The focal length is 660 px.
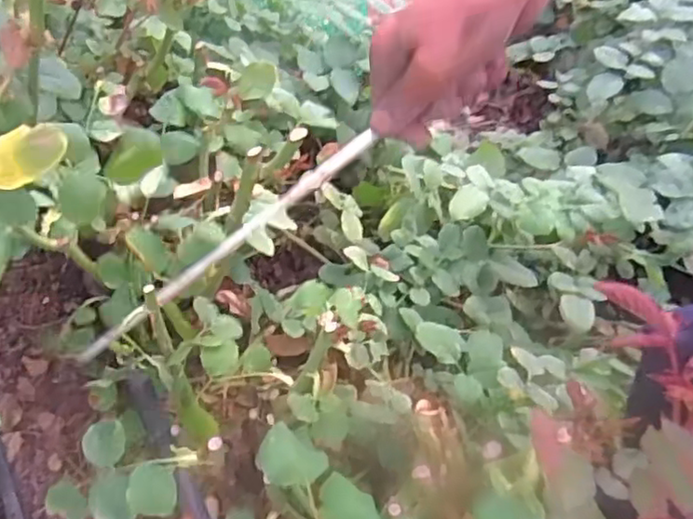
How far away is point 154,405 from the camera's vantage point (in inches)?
20.96

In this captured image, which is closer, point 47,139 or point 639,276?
point 47,139

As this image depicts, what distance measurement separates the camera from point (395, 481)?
1.749 ft

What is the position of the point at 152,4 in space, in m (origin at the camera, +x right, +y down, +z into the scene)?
(-0.159, -0.208, 0.512)

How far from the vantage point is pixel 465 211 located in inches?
25.03

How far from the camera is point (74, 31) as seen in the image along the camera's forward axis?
1.934ft

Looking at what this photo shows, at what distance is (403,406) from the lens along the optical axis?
518 mm

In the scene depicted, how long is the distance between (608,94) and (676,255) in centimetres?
25.6

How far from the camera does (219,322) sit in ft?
1.70

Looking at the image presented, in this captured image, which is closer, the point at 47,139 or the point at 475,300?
the point at 47,139

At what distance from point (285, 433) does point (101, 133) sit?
300 mm

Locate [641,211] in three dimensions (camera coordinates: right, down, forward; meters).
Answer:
(0.360, -0.062, 0.910)

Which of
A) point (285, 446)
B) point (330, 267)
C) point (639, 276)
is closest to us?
point (285, 446)

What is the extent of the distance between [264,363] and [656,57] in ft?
2.52

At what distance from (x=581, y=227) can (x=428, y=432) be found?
1.030 ft

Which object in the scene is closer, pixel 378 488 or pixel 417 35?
pixel 417 35

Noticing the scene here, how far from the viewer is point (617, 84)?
0.97m

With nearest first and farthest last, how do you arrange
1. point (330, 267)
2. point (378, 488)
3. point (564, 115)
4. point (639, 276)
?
point (378, 488)
point (330, 267)
point (639, 276)
point (564, 115)

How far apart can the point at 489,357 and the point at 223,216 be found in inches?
10.58

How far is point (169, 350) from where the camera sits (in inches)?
19.19

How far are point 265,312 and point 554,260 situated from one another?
1.056 ft

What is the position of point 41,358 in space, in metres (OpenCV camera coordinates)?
(-0.277, 0.090, 0.562)

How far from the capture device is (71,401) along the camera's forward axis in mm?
558
